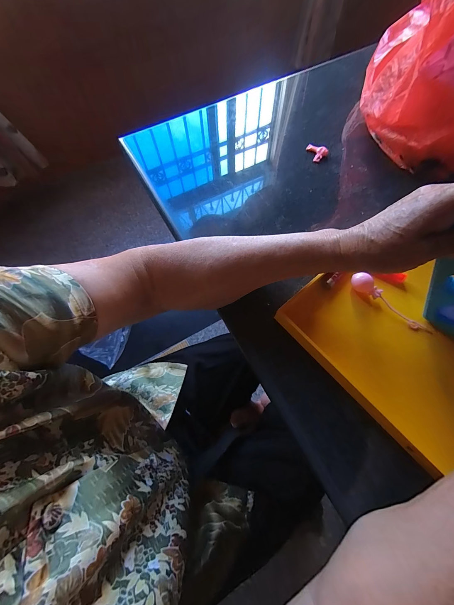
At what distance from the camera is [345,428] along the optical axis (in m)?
0.240

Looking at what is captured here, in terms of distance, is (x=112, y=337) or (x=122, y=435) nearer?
(x=122, y=435)

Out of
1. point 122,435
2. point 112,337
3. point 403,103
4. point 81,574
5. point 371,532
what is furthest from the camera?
point 112,337

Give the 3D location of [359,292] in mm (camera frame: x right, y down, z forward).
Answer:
(157, -12, 287)

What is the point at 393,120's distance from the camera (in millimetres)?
328

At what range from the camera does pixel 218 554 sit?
0.345m

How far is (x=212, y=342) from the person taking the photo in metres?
0.538

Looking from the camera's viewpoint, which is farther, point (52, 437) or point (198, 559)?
point (198, 559)

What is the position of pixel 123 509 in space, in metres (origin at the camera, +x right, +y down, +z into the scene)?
(-0.079, 0.157, 0.183)

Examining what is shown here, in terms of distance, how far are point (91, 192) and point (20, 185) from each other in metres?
0.354

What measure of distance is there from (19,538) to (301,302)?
295mm

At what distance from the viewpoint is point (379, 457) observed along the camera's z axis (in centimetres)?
22.6

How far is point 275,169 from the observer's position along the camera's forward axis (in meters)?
2.258

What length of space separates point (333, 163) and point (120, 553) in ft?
1.715

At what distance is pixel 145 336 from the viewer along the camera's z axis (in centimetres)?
108.1

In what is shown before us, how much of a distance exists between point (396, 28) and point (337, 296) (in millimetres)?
459

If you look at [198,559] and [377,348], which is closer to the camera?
[377,348]

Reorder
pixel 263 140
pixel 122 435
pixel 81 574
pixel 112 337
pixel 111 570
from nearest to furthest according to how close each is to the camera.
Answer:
pixel 81 574
pixel 111 570
pixel 122 435
pixel 112 337
pixel 263 140

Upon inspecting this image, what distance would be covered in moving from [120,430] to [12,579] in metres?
0.122

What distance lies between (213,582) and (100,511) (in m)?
0.301

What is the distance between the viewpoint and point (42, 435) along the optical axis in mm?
190

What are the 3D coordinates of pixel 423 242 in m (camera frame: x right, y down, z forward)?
(0.154, -0.047, 0.189)

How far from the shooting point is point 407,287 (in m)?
0.291
